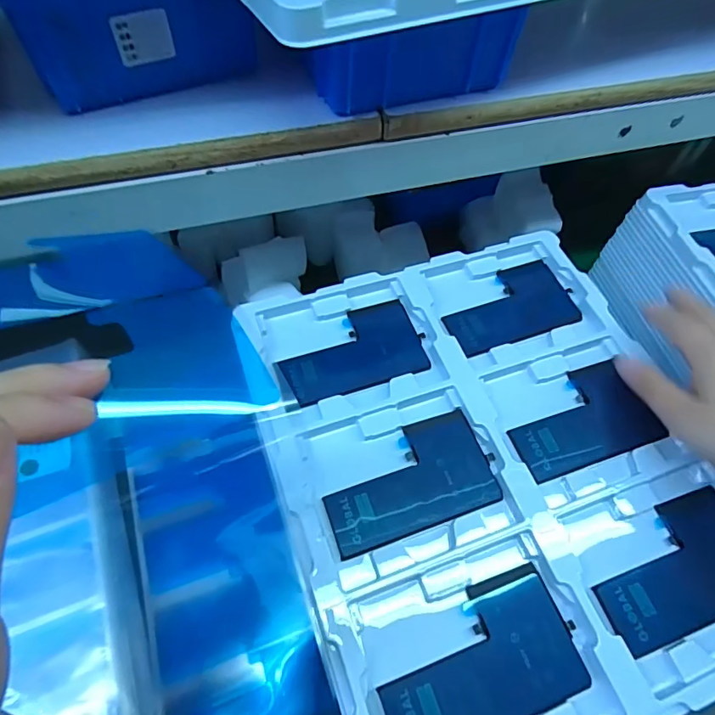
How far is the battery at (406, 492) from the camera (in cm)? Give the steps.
Endpoints: (326, 515), (484, 454)
True span ≈ 10.8 cm
Span in the image = √((484 − 326)² + (515 − 454)²) = 169 px
Focal length ≈ 480 px
Depth = focal length × true span / span in the image = 480 × 10.8 / 169 = 30.7 cm
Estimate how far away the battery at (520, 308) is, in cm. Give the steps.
Endpoints: (447, 330), (568, 290)
True span ≈ 10.2 cm
Span in the image = √((568 − 447)² + (330 − 290)²) = 127 px
Depth = focal length × true span / span in the image = 480 × 10.2 / 127 = 38.6 cm
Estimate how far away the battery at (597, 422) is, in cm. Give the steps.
Endpoints: (513, 445), (639, 398)
True span ≈ 9.4 cm
Span in the image = √((639 − 513)² + (445 − 398)²) = 134 px
Depth = focal length × true span / span in the image = 480 × 9.4 / 134 = 33.7 cm
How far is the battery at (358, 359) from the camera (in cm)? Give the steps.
Endpoints: (278, 371), (415, 329)
True span ≈ 10.5 cm
Span in the image = √((415 − 278)² + (371 − 329)²) = 143 px
Depth = focal length × true span / span in the image = 480 × 10.5 / 143 = 35.2 cm
